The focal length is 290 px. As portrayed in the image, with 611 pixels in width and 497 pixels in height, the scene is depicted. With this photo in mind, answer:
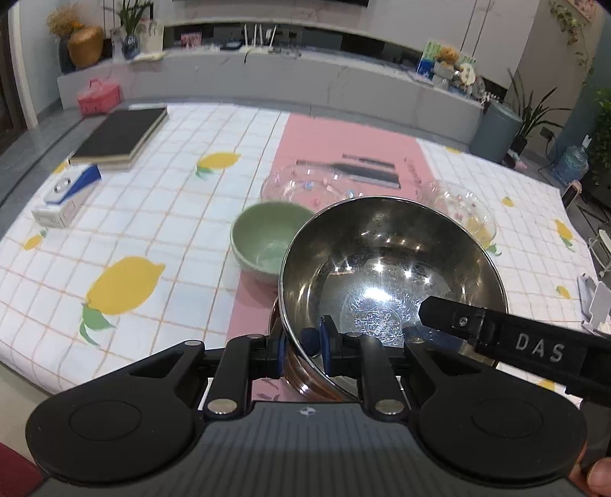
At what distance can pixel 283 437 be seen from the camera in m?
0.050

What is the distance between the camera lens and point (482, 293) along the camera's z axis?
0.147 meters

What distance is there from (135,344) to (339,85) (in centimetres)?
163.3

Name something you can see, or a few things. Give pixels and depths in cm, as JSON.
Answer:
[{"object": "steel bowl", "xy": [390, 268], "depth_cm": 18.3}, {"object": "green bowl", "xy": [264, 241], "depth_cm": 30.7}, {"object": "black book", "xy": [122, 138], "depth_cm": 40.2}]

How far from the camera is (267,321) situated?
268 millimetres

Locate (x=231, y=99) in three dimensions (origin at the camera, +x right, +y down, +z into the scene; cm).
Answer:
(-45.4, -93.8, 148.8)

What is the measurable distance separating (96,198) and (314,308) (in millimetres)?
381

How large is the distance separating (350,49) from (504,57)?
1100 millimetres

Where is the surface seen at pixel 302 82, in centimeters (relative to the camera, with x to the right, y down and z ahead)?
(-2.4, -99.0, 141.9)

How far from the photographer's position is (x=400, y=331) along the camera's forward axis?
164mm

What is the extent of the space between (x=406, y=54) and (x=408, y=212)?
188.9cm

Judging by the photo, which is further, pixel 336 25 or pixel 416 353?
pixel 336 25

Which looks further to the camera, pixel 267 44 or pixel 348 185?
pixel 267 44

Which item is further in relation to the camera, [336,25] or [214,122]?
[336,25]

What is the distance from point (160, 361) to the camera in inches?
3.11

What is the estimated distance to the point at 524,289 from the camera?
342mm

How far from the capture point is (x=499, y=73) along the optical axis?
1.329 meters

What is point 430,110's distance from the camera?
1.469m
